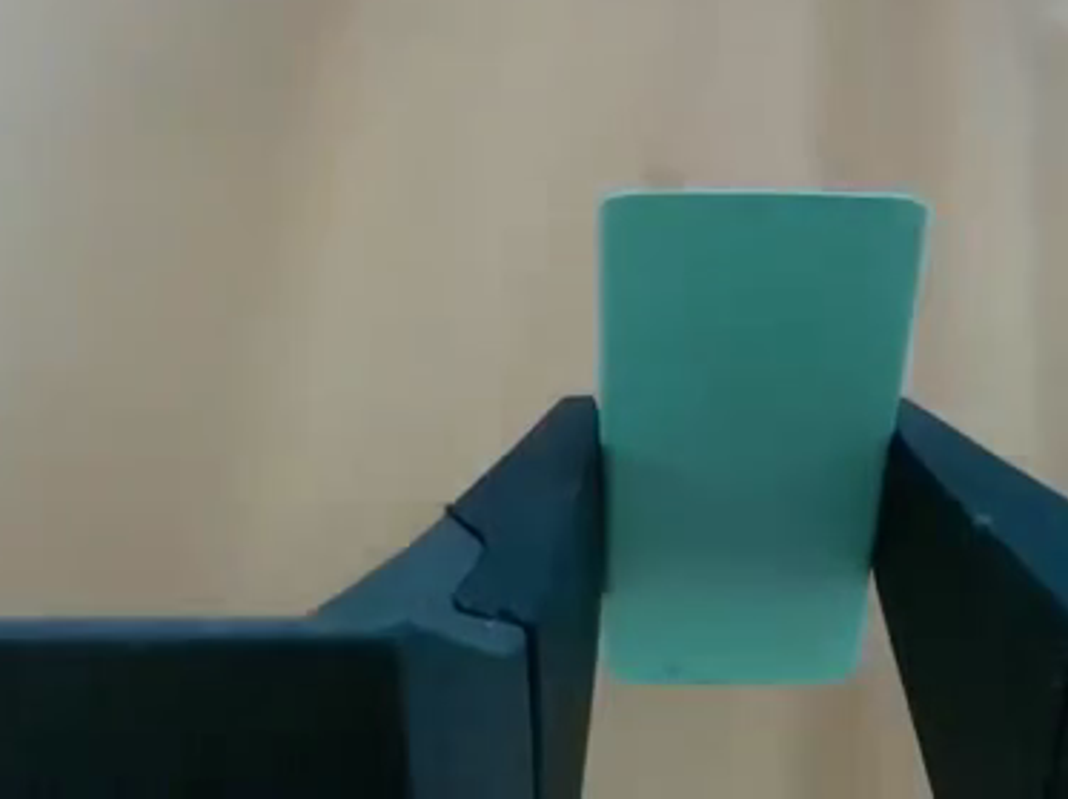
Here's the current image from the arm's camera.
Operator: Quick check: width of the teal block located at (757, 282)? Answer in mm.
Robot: That'd be about 29 mm.
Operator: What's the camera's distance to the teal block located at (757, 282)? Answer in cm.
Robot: 8.7 cm.
